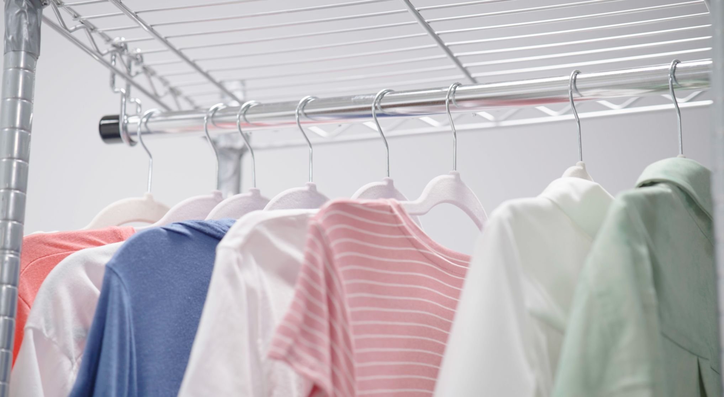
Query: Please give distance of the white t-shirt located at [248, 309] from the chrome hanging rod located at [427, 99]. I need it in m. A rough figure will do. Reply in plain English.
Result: Going straight from the white t-shirt located at [248, 309] to the chrome hanging rod located at [427, 99] covers 0.5 m.
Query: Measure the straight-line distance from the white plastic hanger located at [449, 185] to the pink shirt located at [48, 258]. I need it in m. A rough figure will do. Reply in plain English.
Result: From the white plastic hanger located at [449, 185] to the pink shirt located at [48, 258] it is 0.7 m.
